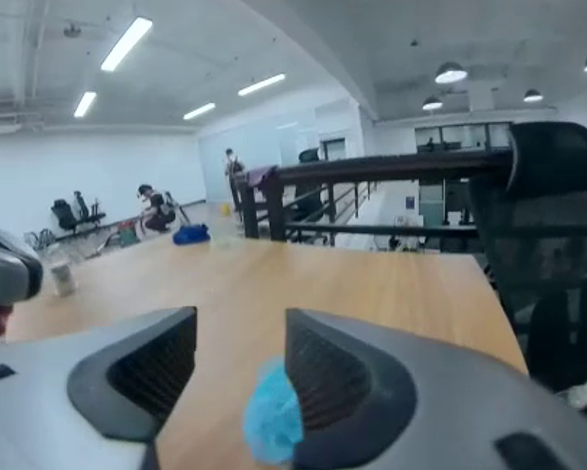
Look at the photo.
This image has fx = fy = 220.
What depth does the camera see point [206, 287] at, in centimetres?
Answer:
Approx. 52.6 cm
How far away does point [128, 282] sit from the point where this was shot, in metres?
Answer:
Approx. 0.539 m
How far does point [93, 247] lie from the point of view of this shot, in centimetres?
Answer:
Approx. 304.3 cm
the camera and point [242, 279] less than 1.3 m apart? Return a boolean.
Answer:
True
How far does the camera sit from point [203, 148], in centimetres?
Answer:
Approx. 658.2 cm
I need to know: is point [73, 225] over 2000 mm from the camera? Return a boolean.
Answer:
True
